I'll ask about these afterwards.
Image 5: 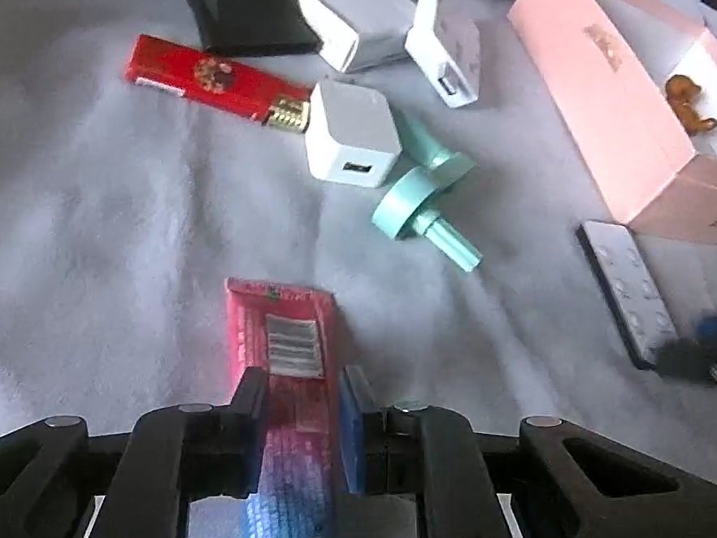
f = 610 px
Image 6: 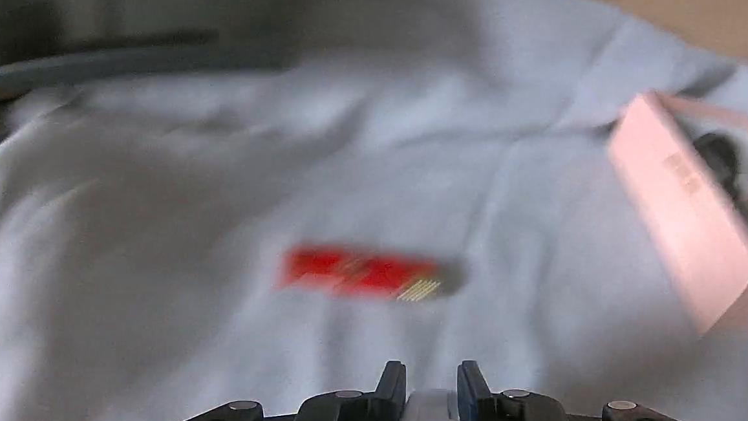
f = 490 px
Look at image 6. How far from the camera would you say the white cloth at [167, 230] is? 0.244 meters
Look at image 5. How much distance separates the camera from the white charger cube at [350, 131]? 0.248 meters
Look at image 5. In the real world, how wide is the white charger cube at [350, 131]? 0.040 meters
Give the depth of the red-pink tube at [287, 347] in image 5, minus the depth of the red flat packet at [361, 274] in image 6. -0.065 meters
